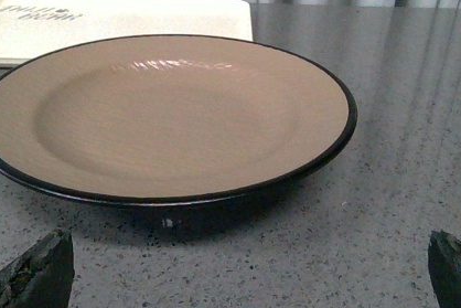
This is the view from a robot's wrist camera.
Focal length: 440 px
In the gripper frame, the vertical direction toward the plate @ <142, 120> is down.
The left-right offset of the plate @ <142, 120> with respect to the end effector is 2.1 inches to the left.
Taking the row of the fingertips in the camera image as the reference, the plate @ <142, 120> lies above it.
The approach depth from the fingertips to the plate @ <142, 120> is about 7.8 inches.
